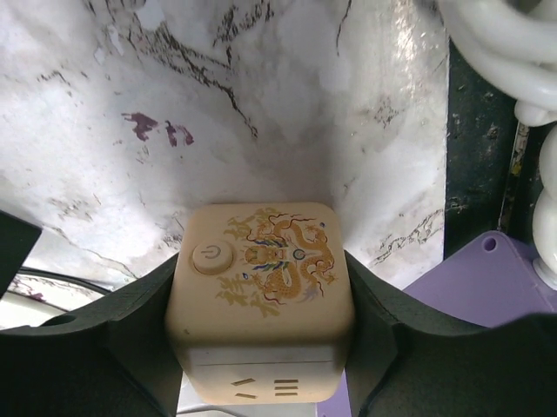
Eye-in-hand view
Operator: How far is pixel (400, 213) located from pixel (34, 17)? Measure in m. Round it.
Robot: Approx. 0.13 m.
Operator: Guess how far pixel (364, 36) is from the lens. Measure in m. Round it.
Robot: Approx. 0.09 m.
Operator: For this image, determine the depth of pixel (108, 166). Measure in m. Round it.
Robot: Approx. 0.12 m.
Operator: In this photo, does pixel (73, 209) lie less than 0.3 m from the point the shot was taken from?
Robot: Yes.
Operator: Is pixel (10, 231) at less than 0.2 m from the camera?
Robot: Yes.
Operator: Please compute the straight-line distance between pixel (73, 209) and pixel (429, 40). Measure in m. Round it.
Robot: Approx. 0.14 m.
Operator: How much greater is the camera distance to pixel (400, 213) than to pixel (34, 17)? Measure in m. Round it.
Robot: Approx. 0.05 m.
